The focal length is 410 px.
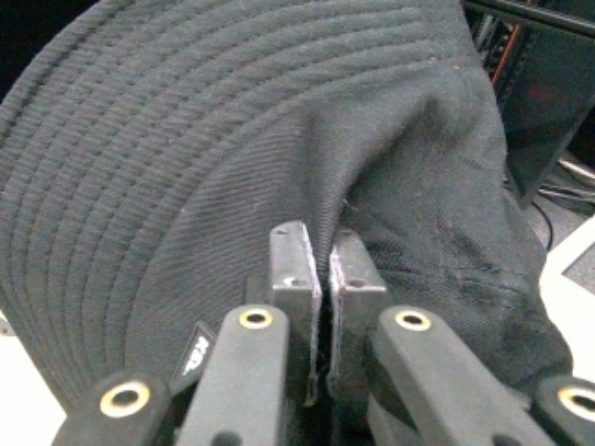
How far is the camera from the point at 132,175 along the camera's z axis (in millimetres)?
122

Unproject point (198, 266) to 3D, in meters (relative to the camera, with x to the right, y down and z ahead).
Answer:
(-0.029, 0.013, 0.118)

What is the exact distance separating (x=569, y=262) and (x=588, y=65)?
66.5cm

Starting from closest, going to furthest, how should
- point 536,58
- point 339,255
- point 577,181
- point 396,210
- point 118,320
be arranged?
1. point 339,255
2. point 396,210
3. point 118,320
4. point 536,58
5. point 577,181

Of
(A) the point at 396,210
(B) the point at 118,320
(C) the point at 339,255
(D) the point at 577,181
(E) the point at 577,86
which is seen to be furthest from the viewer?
(D) the point at 577,181

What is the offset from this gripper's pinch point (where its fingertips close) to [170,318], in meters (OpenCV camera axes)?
(-0.040, 0.023, 0.008)

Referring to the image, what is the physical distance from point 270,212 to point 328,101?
0.114 ft

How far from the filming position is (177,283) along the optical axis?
0.12 meters

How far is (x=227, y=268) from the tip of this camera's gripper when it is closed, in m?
0.02

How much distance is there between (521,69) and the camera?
176.3 centimetres

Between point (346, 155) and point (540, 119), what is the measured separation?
1695 millimetres

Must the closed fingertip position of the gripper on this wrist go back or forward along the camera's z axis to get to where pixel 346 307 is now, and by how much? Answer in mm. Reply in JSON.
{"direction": "back", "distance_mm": 36}

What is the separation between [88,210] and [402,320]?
4.14 inches

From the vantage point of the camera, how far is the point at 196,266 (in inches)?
4.64

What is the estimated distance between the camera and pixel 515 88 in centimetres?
178.2

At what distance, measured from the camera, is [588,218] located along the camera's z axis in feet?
5.78

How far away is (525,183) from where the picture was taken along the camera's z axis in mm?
1531

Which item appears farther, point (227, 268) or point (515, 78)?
point (515, 78)

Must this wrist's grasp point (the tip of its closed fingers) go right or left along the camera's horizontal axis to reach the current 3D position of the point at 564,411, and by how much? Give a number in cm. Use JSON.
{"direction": "right", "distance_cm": 3.4}

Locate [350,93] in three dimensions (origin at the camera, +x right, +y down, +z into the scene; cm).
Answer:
(1.5, -3.6, 11.4)

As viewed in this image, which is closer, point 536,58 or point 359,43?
point 359,43

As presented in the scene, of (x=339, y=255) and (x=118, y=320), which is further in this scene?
(x=118, y=320)

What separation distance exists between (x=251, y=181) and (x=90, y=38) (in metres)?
0.08

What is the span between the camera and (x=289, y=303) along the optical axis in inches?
2.98

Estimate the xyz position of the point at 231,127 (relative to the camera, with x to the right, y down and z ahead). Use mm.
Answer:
(-19, -28, 116)

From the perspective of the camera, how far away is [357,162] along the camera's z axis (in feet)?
0.32

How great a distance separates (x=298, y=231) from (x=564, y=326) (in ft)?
1.51
